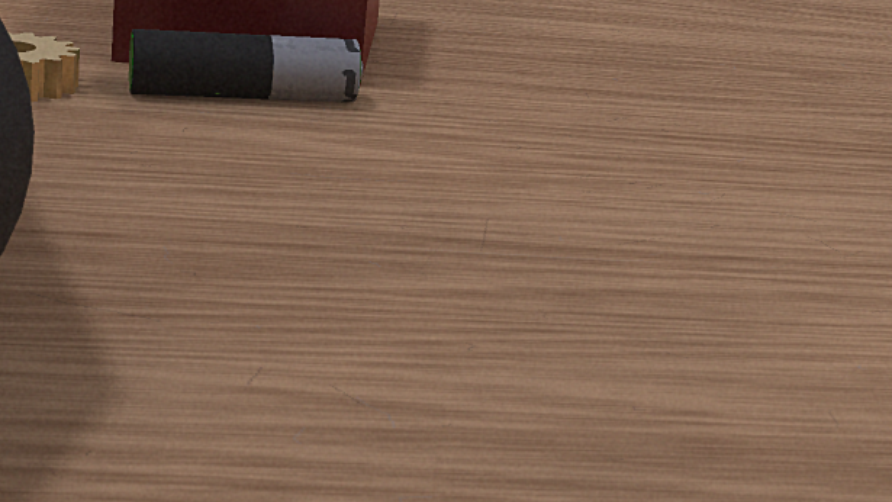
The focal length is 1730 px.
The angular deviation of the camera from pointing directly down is 71°.
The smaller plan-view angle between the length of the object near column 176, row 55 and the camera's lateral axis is 12°.
